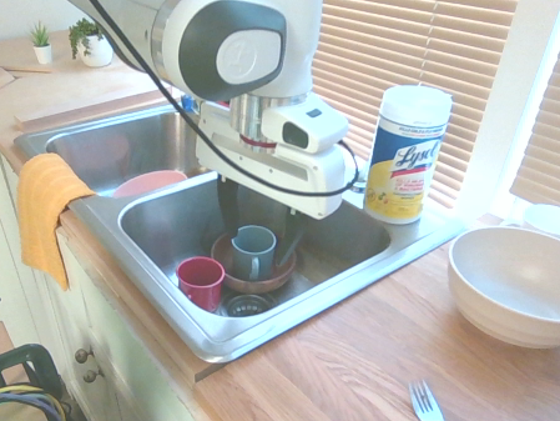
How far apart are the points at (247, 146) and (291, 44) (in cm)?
13.2
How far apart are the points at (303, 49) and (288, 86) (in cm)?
3.6
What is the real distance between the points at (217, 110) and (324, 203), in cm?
16.8
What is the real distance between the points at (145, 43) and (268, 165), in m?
0.186
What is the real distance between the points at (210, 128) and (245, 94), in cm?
9.5
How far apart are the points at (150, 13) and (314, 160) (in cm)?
20.4
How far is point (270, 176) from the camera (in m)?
0.551
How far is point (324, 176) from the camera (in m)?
0.496
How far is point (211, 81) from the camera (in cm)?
41.3
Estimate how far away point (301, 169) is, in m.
0.522
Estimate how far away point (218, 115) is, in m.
0.563
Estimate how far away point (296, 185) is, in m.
0.532
